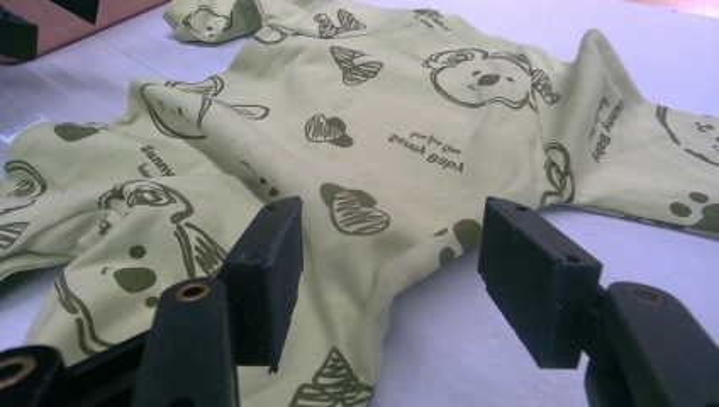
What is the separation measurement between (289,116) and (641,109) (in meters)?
0.217

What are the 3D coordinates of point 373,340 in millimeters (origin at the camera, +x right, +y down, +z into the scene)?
(5, 49, 132)

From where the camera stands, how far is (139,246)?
15.6 centimetres

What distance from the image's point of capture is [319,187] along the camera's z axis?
0.161m

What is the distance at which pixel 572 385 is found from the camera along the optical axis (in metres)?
0.132

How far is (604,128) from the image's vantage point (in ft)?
0.662

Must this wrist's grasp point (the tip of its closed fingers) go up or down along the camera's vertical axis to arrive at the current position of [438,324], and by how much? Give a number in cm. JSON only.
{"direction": "down", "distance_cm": 4.3}

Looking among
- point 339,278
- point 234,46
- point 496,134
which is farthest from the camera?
point 234,46

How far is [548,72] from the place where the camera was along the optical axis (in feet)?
0.763

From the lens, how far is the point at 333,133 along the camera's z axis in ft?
0.718

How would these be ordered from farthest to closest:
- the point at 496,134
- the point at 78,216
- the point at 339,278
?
1. the point at 496,134
2. the point at 78,216
3. the point at 339,278

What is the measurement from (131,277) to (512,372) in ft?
0.505

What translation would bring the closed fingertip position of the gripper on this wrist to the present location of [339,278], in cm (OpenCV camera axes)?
(-1.6, 2.3, 3.0)

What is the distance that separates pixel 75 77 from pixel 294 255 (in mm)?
322

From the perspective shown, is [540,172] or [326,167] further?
[326,167]

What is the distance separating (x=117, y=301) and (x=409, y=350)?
0.115m

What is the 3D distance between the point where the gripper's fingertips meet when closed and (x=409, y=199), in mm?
64

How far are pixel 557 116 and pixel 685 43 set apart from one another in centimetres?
16.2

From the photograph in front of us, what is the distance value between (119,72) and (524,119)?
309mm

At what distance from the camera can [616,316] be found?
0.061 metres

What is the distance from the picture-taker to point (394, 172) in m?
0.190

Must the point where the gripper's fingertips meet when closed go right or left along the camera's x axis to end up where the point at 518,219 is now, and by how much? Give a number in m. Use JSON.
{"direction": "right", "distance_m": 0.029}

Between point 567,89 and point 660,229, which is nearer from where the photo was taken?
point 660,229

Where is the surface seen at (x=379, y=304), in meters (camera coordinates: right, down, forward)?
(0.007, 0.037, 0.133)

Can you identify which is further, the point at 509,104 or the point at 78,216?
the point at 509,104

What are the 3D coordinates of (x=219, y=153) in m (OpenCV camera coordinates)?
(-0.078, -0.028, 0.205)

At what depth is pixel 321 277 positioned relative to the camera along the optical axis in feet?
0.493
